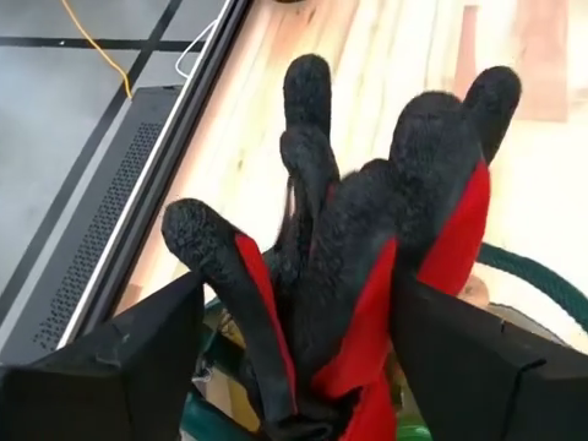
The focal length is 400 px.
shift to point the fingers at the red-and-black work glove at [368, 263]: 1.7 cm to the right and 1.2 cm up
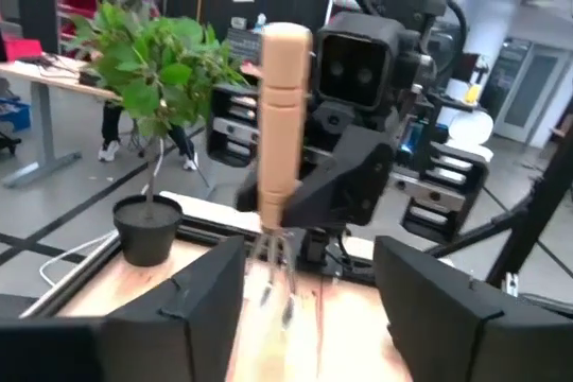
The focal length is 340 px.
shift to point the fingers at the wooden-handled hand rake at [282, 126]: 0.9 cm to the left and 3.4 cm up
